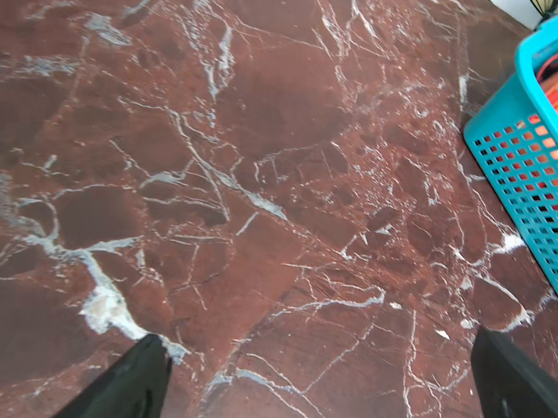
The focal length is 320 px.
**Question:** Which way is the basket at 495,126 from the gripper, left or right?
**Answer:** Right.

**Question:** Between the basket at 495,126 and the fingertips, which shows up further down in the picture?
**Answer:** The fingertips.

